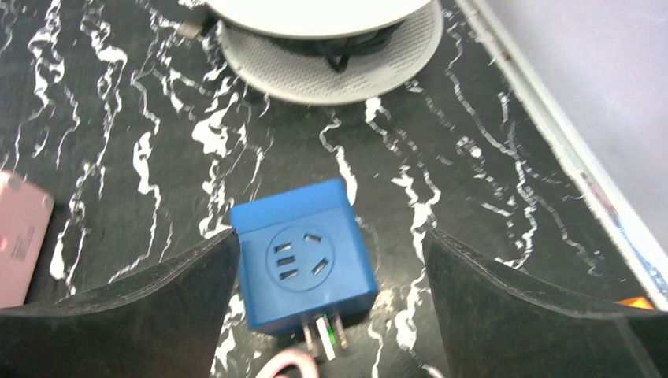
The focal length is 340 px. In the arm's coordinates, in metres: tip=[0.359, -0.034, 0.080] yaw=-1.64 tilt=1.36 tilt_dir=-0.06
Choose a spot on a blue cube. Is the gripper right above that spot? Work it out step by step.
Blue cube: at (307, 279)
Spot straight below the gripper: (331, 242)
Error right in the picture ~ -0.011 m
Error up in the picture ~ -0.017 m
Picture right, in the arm's axes = (cos(yaw), sin(yaw)) = (cos(-1.64), sin(-1.64)) = (-0.069, -0.998)
Picture up, in the arm's axes = (-sin(yaw), cos(yaw)) = (0.998, -0.069)
Move = error right * picture right + error up * picture up = -0.011 * (-0.069, -0.998) + (-0.017) * (0.998, -0.069) = (-0.016, 0.012) m
Target = tip + move = (0.359, -0.034) + (-0.016, 0.012) = (0.343, -0.022) m
Distance to move = sqrt((-0.016)**2 + 0.012**2) = 0.02000 m
Lined up (within 0.02 m)? 0.02000 >= 0.02, so no
